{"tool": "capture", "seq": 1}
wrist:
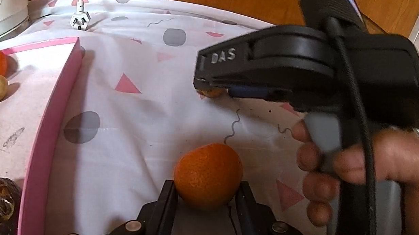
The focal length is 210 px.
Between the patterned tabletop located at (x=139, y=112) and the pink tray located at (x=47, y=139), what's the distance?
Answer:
I'd say 7.9 cm.
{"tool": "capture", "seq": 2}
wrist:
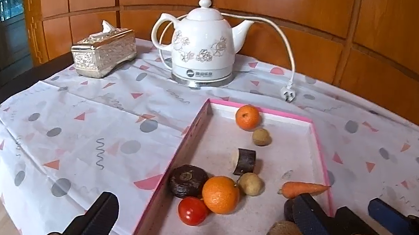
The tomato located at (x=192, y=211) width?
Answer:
It measures about 3.1 cm.
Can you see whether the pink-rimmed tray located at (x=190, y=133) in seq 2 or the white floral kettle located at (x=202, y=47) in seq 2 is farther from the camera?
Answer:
The white floral kettle, I'd say.
